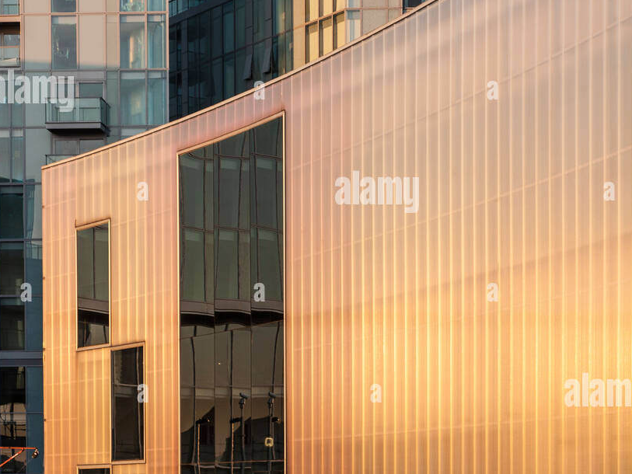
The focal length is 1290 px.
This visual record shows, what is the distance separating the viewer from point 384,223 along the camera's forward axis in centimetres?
2593

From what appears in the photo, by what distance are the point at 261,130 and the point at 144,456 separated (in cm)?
972

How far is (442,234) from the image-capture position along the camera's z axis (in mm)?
24180

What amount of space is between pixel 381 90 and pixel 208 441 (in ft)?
34.9

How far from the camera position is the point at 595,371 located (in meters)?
19.6

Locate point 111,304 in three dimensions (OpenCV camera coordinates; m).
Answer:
(-5.70, 1.90, 36.35)

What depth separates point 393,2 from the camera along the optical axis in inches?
2544

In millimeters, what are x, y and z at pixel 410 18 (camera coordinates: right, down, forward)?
(1877, -4335, 25491)

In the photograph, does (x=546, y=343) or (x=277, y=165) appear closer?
(x=546, y=343)

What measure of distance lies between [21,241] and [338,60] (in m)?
40.3

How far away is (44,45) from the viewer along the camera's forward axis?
215 ft

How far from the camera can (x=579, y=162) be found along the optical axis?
2016 cm

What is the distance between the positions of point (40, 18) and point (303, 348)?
41542 mm

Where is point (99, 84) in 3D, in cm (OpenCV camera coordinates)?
(-1081, -765, 6522)

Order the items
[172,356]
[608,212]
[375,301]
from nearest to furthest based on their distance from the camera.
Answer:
[608,212] → [375,301] → [172,356]

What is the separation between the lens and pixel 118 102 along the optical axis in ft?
214

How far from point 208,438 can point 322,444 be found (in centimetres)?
508

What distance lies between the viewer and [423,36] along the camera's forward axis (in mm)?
24875

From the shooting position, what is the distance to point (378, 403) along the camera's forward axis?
25.9 m

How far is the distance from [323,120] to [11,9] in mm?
42132

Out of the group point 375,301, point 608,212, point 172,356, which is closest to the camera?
point 608,212

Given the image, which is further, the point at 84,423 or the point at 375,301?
the point at 84,423
